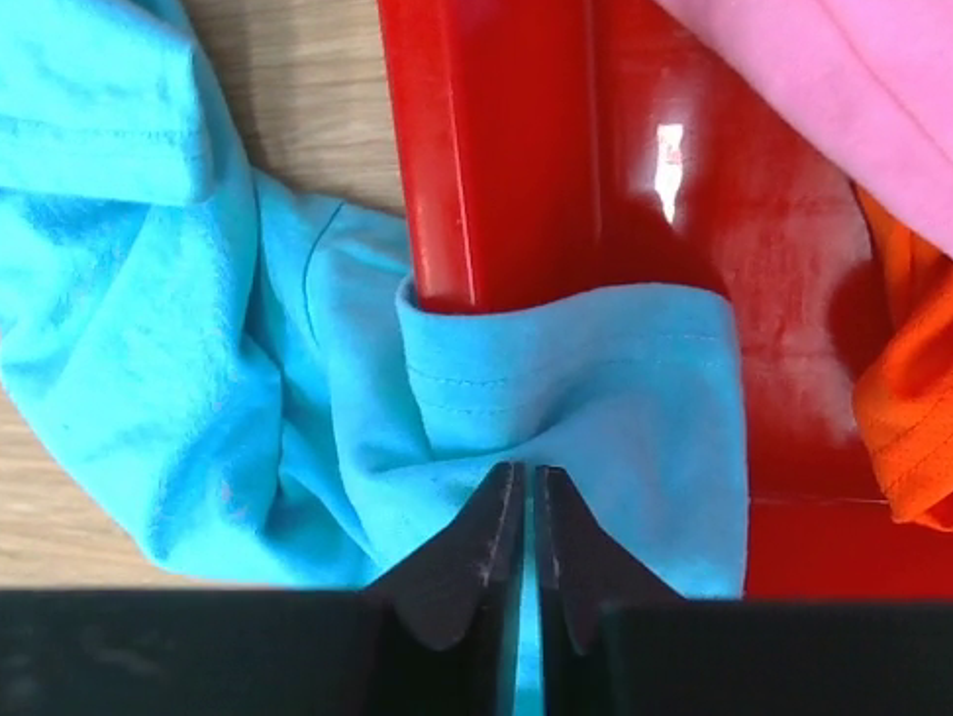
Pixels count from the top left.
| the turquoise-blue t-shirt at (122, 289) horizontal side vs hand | left |
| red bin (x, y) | (477, 112) |
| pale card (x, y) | No pale card visible |
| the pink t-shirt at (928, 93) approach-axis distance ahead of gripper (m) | 0.06 |
